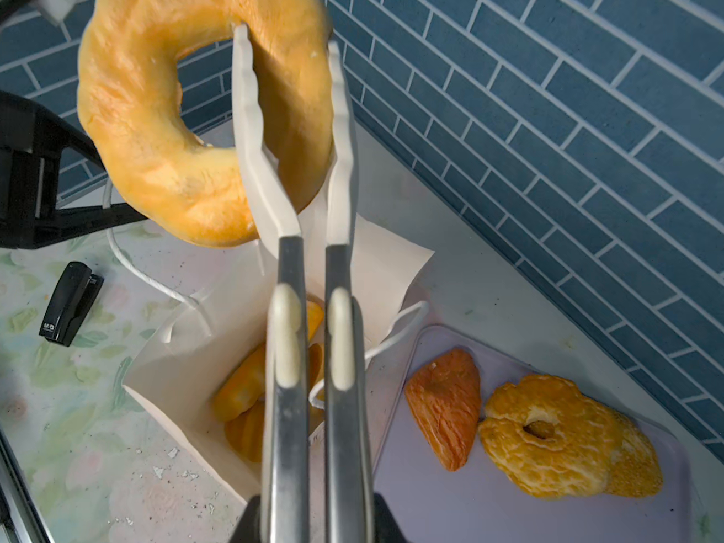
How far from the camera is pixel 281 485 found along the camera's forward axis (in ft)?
0.22

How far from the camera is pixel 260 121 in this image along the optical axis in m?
0.12

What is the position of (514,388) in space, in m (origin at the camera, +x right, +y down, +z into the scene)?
(0.192, 0.143, 0.506)

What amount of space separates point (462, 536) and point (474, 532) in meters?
0.02

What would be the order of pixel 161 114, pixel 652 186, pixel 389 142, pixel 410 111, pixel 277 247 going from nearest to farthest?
1. pixel 277 247
2. pixel 161 114
3. pixel 652 186
4. pixel 410 111
5. pixel 389 142

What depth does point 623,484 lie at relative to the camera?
1.573ft

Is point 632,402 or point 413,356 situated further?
point 632,402

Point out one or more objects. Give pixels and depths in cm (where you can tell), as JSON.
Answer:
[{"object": "cream paper bag", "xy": [174, 378]}, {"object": "lavender tray", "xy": [517, 527], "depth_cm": 46.4}, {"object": "brown triangle", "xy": [446, 407], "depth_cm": 47.2}, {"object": "black stapler", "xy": [70, 303], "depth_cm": 44.1}, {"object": "ring-shaped bread", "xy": [139, 98]}]

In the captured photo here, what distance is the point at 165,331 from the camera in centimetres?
23.6

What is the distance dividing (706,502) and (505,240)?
417 mm

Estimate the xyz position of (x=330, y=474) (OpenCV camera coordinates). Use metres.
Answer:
(-0.006, 0.037, 0.070)

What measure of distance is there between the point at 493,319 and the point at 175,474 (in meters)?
0.49

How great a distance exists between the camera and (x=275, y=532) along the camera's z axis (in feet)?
0.20

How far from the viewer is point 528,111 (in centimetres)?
54.6

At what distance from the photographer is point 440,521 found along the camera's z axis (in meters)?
0.45

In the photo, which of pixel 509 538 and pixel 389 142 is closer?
pixel 509 538

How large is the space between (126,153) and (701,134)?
52.9cm

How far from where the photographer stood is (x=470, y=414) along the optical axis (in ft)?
1.56
